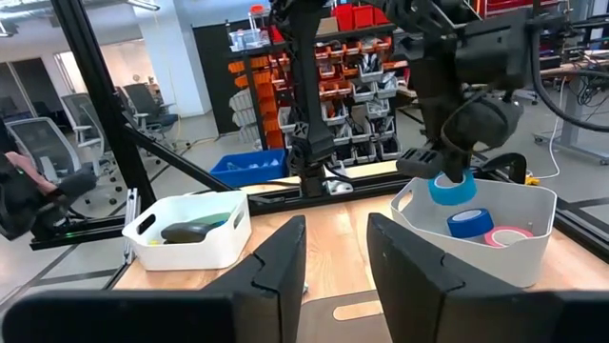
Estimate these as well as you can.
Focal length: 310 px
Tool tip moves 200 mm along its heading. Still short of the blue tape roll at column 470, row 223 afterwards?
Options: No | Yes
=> Yes
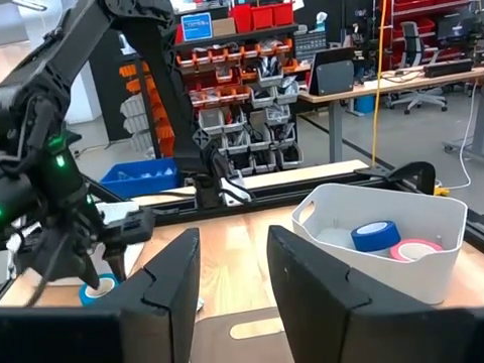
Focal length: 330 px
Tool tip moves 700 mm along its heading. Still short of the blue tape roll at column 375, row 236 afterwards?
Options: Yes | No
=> No
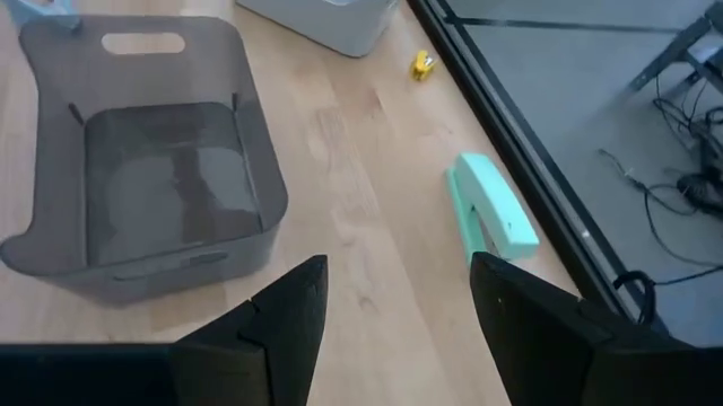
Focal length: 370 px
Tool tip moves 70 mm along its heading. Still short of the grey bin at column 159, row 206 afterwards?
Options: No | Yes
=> Yes
